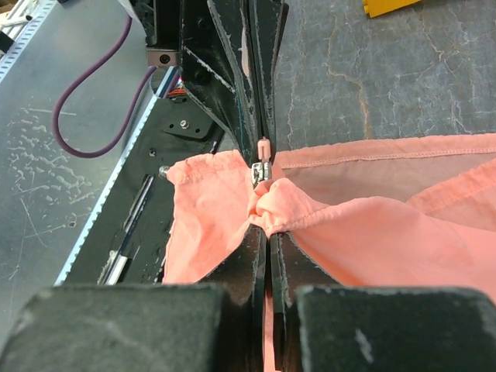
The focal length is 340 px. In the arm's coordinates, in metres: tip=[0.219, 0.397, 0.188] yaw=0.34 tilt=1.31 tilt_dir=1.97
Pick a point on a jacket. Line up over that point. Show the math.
Jacket: pixel (272, 205)
Going straight down, the gripper lands at: (269, 224)
Gap right in the image ≈ 0.005 m
Gap up in the image ≈ 0.003 m
Image right, in the arm's axes = (cos(yaw), sin(yaw)) = (cos(0.34), sin(0.34)) = (0.943, 0.333)
Image up, in the arm's axes = (-sin(yaw), cos(yaw)) = (-0.333, 0.943)
Move = gap right · image right + gap up · image up = 0.005 · (0.943, 0.333) + 0.003 · (-0.333, 0.943) = (0.004, 0.004) m
Goal = tip + move = (0.219, 0.397) + (0.004, 0.004) = (0.223, 0.401) m
Distance to move = √(0.004² + 0.004²) = 0.006 m
Lined up to begin with (within 0.02 m)? 0.006 < 0.02, so yes
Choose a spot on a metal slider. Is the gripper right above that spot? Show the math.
Metal slider: pixel (259, 172)
Going straight down, the gripper lands at: (269, 224)
Gap right in the image ≈ -0.002 m
Gap up in the image ≈ 0.023 m
Image right, in the arm's axes = (cos(yaw), sin(yaw)) = (cos(0.34), sin(0.34)) = (0.943, 0.333)
Image up, in the arm's axes = (-sin(yaw), cos(yaw)) = (-0.333, 0.943)
Move = gap right · image right + gap up · image up = -0.002 · (0.943, 0.333) + 0.023 · (-0.333, 0.943) = (-0.010, 0.021) m
Goal = tip + move = (0.219, 0.397) + (-0.010, 0.021) = (0.209, 0.418) m
Distance to move = √((-0.010)² + 0.021²) = 0.023 m
Lined up (within 0.02 m)? 0.023 ≥ 0.02, so no
